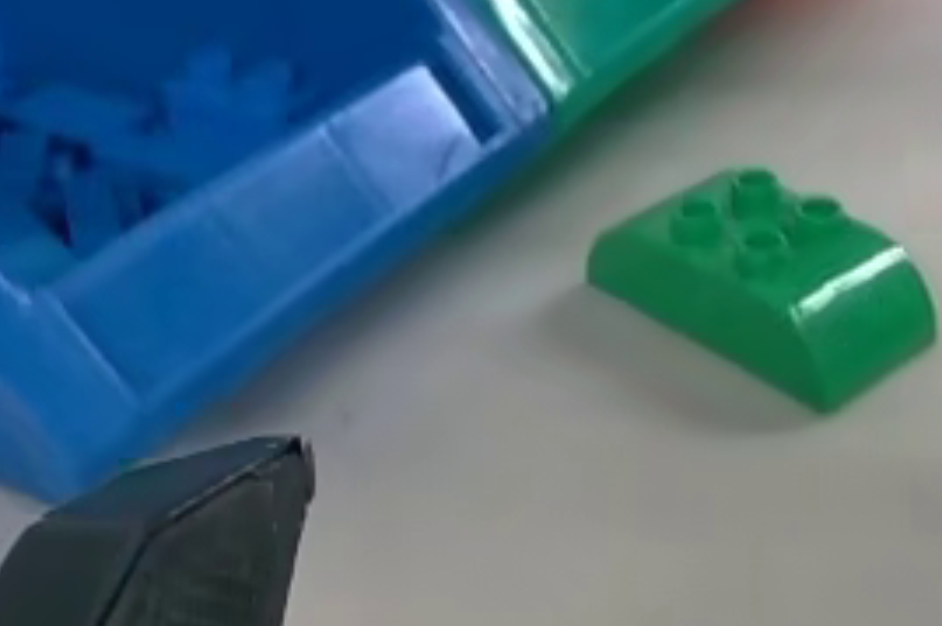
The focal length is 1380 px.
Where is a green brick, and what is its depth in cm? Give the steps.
Location: (744, 264)
Edges: (651, 209), (915, 354)
Size in pixels = sqrt((915 - 651)^2 + (354 - 209)^2) = 301 px
Real size: about 5.7 cm
Depth = focal length * real size / size in pixels = 1380 * 5.7 / 301 = 26.1 cm
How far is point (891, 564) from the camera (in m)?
0.214
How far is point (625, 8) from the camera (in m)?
0.295
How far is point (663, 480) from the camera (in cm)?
23.3
